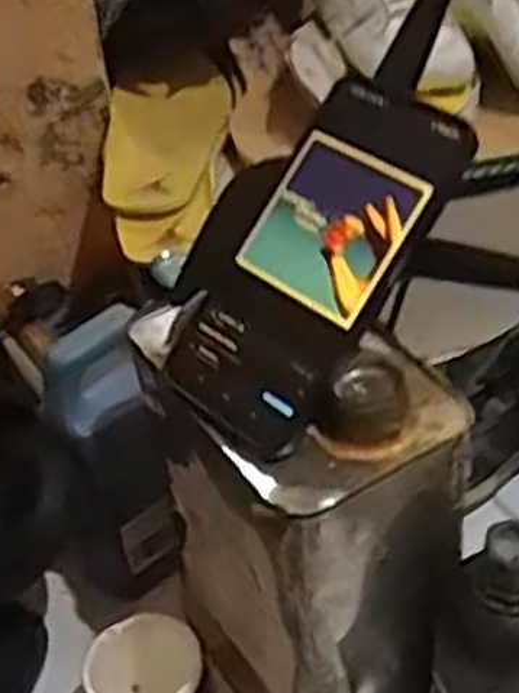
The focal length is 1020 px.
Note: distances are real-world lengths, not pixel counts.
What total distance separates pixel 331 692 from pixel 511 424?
25.6 centimetres

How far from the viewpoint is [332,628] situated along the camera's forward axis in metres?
0.460

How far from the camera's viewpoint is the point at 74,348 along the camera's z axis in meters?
0.586

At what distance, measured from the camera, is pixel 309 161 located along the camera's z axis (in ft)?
1.527

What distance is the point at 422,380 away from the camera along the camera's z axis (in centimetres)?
47.2

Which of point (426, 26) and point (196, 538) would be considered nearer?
point (426, 26)

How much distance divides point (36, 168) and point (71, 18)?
0.433 feet

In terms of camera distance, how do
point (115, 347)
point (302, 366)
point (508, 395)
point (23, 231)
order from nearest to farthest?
point (302, 366) → point (115, 347) → point (508, 395) → point (23, 231)

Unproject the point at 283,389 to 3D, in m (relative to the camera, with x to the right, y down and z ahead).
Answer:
(0.011, 0.019, 0.449)

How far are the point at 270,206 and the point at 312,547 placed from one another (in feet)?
0.512

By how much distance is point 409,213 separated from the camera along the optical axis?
434 mm

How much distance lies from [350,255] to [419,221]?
0.111 ft

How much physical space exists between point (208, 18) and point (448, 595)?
21.76 inches

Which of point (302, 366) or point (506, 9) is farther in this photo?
point (506, 9)

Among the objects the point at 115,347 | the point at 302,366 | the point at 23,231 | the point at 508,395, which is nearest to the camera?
the point at 302,366

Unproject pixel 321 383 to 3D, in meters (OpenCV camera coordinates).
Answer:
(0.027, 0.016, 0.444)

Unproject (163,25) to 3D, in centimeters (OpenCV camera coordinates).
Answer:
(-7.8, -26.3, 84.4)

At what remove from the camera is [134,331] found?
1.710ft

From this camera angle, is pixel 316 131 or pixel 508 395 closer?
pixel 316 131

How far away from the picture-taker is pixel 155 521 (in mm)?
651

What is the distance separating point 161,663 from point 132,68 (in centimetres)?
50.9

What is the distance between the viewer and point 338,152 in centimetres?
45.6

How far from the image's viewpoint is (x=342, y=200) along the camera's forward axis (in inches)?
17.84
